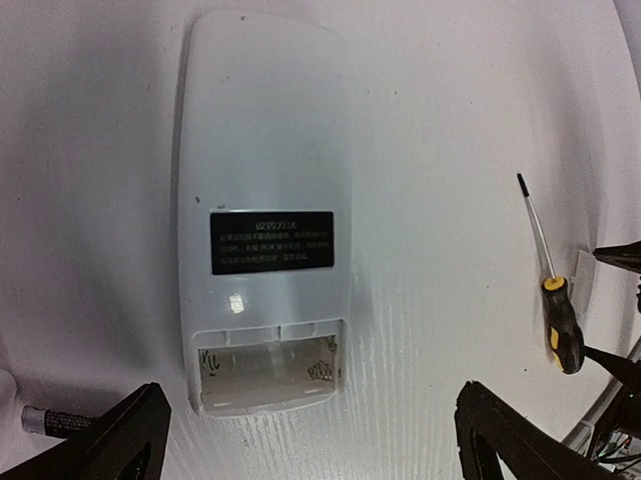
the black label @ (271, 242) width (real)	17 millimetres
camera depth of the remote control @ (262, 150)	97 millimetres
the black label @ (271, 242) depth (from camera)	98 millimetres
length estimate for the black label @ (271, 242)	37 millimetres
